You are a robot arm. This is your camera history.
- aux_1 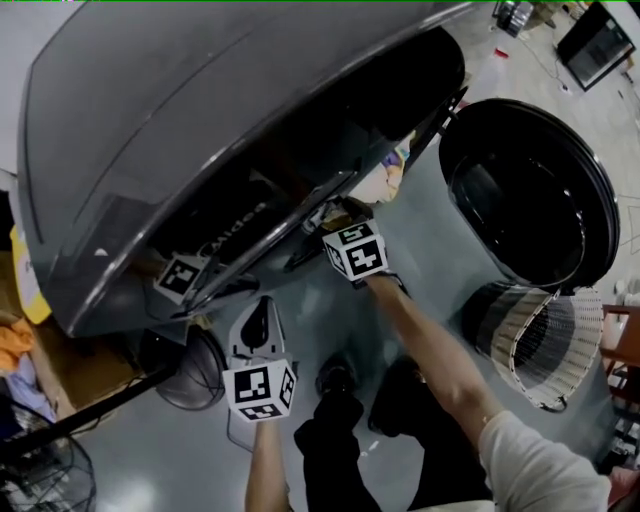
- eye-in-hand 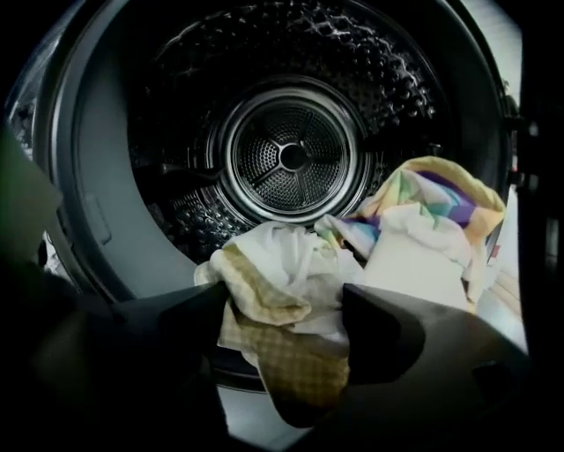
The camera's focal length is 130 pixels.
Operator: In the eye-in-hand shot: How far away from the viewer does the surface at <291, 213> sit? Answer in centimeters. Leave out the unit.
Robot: 50.8
